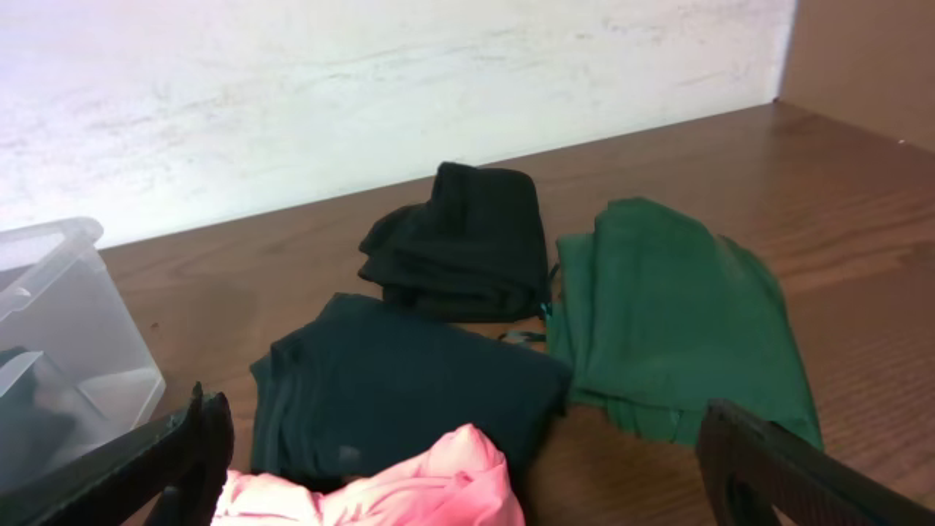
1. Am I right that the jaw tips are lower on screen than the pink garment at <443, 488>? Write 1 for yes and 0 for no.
0
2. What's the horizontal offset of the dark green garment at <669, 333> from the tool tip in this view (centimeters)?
right 11.4 cm
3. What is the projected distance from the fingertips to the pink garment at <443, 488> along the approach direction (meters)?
~0.075 m
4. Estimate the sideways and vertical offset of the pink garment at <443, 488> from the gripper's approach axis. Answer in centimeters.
left 0.9 cm, down 10.5 cm
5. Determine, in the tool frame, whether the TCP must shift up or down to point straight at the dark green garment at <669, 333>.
down
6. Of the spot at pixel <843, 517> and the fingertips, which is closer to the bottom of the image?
the spot at pixel <843, 517>
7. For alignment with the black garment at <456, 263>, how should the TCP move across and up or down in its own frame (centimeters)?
left 0.6 cm, down 7.3 cm
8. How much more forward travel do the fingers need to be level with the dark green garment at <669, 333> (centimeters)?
~15.1 cm
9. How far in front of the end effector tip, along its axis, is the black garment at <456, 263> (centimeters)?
~23.9 cm
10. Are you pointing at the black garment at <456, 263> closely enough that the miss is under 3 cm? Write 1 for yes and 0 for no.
0
